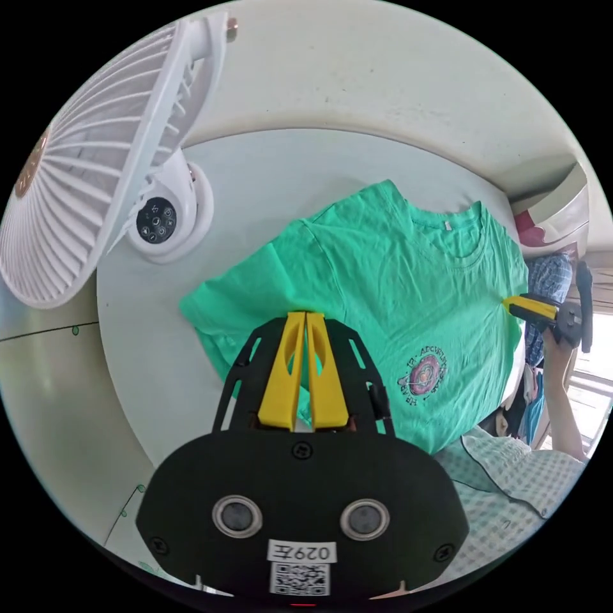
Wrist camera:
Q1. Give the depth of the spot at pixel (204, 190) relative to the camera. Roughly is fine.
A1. That's 17 cm.

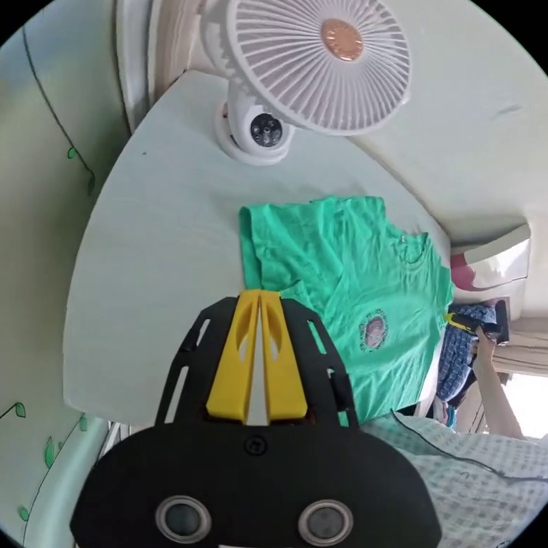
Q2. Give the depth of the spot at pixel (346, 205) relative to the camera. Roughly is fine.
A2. That's 33 cm.

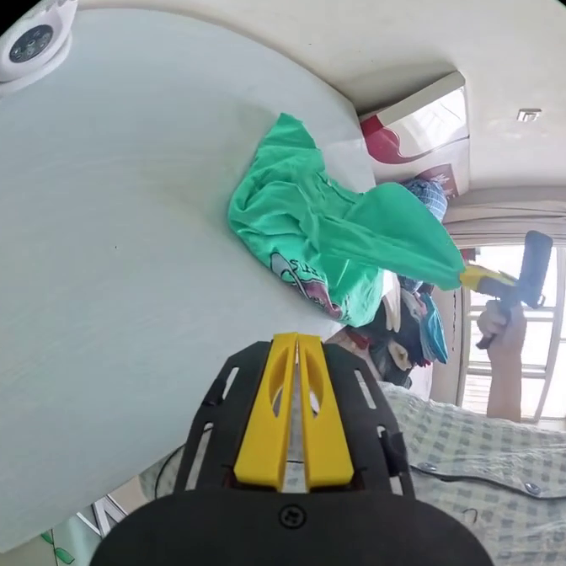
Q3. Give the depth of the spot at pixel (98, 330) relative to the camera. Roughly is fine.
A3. That's 17 cm.

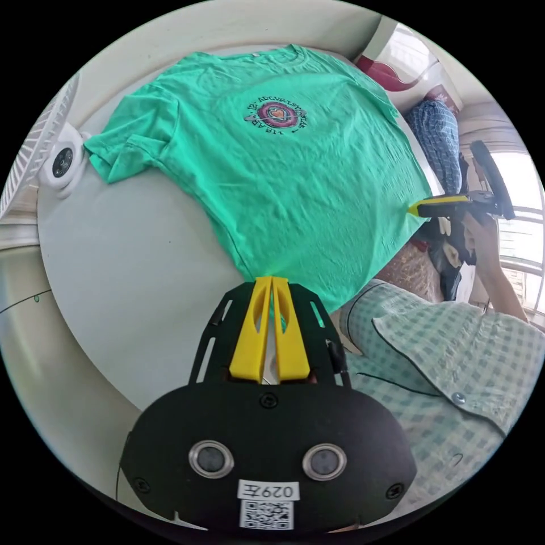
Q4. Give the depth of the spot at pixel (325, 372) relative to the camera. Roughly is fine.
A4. That's 6 cm.

